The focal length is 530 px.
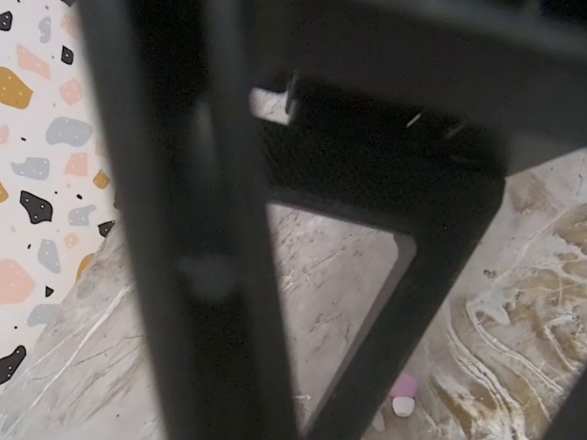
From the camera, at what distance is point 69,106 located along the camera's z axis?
68.4 centimetres

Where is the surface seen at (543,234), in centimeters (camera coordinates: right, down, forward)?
(15.7, 1.1, 33.5)

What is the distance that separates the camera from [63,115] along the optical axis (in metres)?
0.676

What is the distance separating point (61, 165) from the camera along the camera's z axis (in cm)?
66.8

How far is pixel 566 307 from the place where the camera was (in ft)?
0.963

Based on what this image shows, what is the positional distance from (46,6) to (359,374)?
69.6cm

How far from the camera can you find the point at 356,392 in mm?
106

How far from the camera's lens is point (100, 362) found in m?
0.501

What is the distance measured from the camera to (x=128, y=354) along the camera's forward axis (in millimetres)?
487

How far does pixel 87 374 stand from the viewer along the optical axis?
1.639 feet

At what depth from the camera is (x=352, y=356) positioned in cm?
10.6

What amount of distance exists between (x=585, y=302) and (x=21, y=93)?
619 mm

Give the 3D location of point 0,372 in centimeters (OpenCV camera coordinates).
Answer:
(-33.8, 16.6, 59.2)

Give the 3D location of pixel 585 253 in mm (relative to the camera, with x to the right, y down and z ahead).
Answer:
(172, 20, 311)
